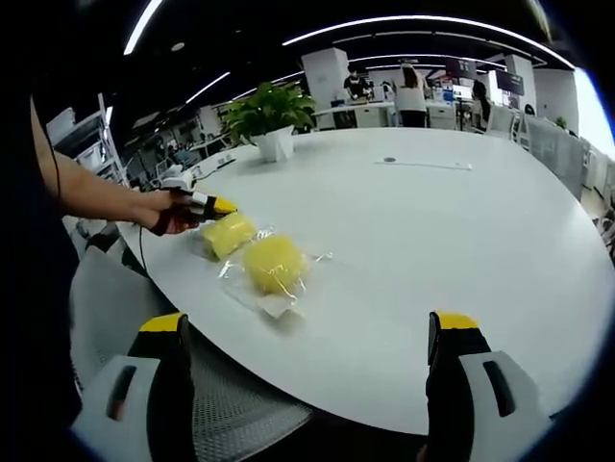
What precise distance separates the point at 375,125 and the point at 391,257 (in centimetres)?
312.9

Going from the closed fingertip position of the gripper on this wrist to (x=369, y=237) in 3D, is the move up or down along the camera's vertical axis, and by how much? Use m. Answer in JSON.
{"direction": "up", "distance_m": 0.040}

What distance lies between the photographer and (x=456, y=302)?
174mm

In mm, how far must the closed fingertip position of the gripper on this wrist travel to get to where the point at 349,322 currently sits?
91

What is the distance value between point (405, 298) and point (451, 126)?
10.518 ft

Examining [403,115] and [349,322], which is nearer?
[349,322]

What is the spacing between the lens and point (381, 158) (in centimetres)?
57.4

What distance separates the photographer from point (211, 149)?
16.170 feet

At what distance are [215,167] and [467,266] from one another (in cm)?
119.7

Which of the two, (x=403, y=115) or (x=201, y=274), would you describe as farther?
(x=403, y=115)

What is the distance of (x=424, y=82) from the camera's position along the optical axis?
1.77m

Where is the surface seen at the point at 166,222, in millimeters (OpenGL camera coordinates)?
(-293, 9, -343)

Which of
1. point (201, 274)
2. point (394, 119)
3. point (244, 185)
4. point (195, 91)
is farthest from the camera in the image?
point (195, 91)

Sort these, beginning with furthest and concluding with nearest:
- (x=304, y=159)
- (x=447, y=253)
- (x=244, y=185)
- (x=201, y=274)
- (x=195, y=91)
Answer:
(x=195, y=91), (x=304, y=159), (x=244, y=185), (x=201, y=274), (x=447, y=253)

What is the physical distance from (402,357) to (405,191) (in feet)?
1.09

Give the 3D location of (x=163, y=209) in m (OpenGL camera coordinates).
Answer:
(-0.297, 0.037, -0.336)

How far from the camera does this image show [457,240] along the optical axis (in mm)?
246

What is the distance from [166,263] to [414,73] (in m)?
2.86

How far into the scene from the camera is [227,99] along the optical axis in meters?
4.90

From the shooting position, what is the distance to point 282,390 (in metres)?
0.15

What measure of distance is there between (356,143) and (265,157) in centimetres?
37.7

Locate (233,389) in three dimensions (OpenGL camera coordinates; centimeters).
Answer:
(-8.4, -18.2, -16.1)

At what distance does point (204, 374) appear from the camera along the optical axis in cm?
17.6

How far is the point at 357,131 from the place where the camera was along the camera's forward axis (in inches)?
38.49

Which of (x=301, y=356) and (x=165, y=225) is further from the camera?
(x=165, y=225)

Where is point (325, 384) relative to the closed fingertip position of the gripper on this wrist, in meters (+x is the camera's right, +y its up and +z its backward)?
(0.004, -0.092, -0.020)

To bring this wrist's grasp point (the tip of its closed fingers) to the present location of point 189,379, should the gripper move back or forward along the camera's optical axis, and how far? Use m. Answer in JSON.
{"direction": "back", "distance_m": 0.075}
